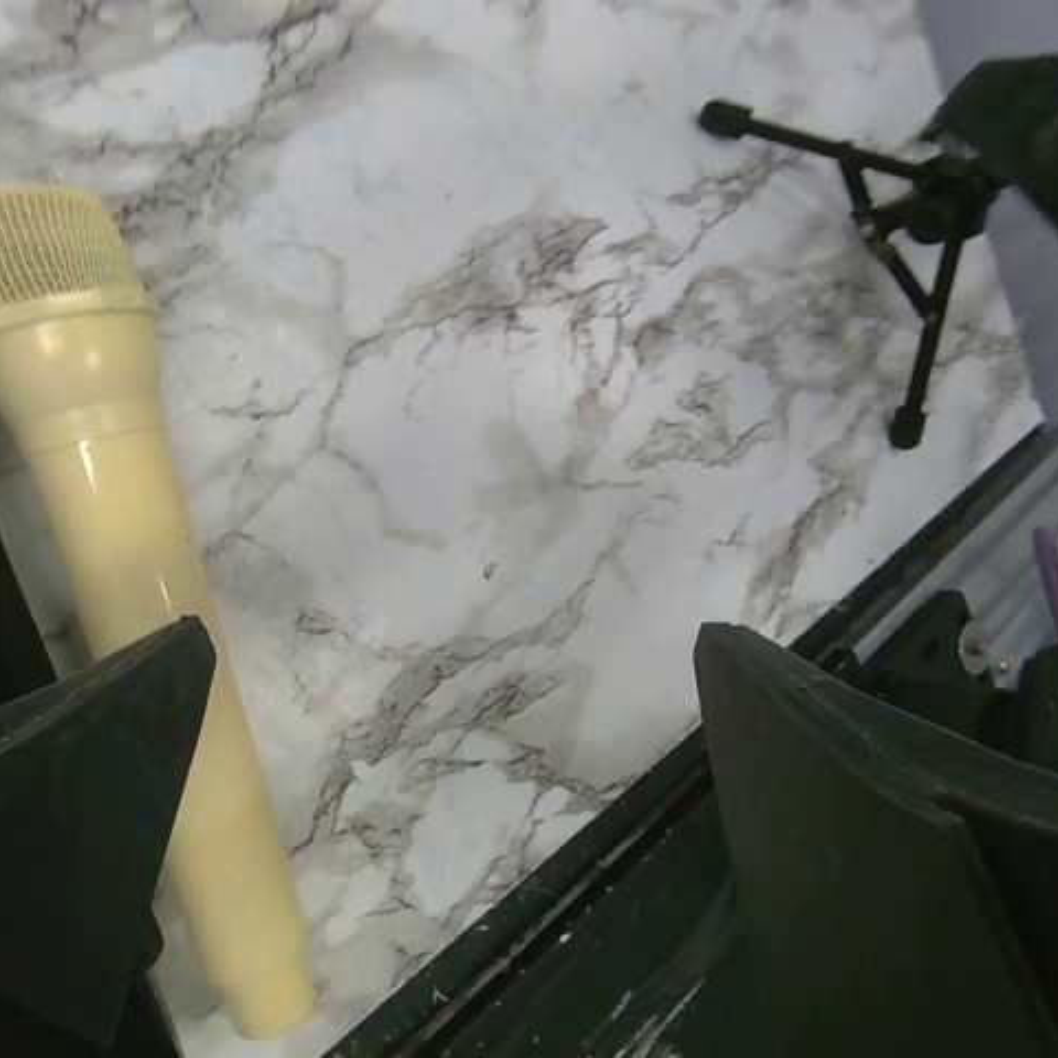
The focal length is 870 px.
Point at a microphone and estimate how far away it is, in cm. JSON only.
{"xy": [51, 303], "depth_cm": 20.0}
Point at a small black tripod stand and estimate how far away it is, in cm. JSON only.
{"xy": [942, 210], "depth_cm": 38.4}
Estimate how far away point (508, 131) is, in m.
0.333
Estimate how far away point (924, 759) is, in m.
0.085
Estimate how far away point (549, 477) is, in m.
0.334
